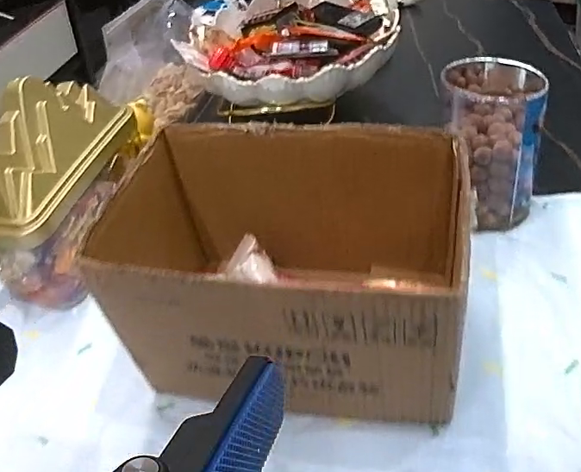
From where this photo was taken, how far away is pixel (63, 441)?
38.9 centimeters.

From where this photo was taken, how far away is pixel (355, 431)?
35.8 centimeters.

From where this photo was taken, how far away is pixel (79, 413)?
40.7 centimeters.

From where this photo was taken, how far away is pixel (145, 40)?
67.5 centimeters.

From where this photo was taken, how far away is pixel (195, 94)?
75.1 centimeters.

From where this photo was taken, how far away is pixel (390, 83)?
73.7 centimeters.

